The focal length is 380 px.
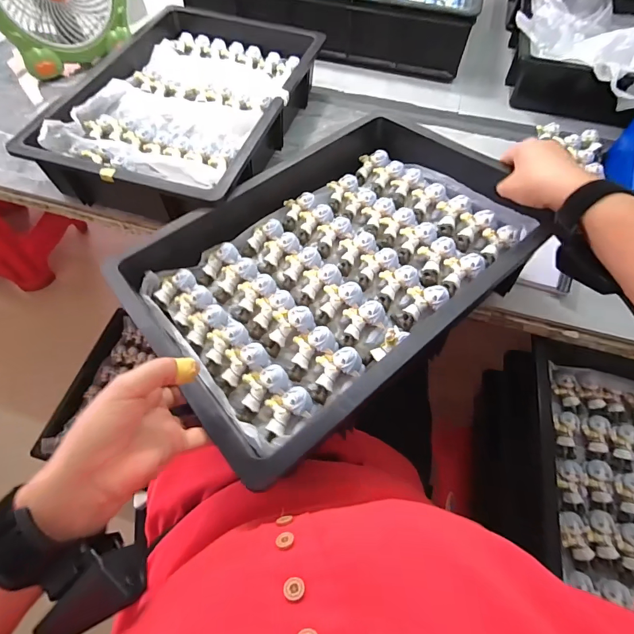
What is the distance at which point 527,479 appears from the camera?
1.456 feet

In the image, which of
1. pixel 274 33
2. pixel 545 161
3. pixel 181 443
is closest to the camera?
pixel 181 443

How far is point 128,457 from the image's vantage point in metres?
0.246

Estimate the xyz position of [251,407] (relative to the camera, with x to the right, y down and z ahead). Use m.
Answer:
(-0.062, 0.085, 0.362)

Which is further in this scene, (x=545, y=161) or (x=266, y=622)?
(x=545, y=161)

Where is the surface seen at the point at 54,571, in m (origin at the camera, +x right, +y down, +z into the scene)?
(-0.153, 0.149, 0.222)

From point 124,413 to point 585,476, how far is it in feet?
1.757

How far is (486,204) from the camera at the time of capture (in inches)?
19.16

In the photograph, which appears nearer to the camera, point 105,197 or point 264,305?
point 264,305

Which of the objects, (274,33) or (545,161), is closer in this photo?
(545,161)

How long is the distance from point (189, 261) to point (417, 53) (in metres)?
0.619

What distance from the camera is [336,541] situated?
233 millimetres

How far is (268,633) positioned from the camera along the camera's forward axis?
0.194m

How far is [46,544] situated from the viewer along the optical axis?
21.9 cm

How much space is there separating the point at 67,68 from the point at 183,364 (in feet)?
2.862

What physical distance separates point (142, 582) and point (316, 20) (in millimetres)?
856

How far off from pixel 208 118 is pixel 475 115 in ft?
1.578

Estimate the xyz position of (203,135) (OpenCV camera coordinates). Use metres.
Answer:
(-0.176, -0.279, 0.582)

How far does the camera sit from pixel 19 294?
69.35 inches

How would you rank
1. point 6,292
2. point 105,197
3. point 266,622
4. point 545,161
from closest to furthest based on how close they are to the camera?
point 266,622 < point 545,161 < point 105,197 < point 6,292

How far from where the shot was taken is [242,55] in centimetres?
69.0

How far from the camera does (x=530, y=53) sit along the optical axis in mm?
654

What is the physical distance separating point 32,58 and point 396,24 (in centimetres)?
67.3
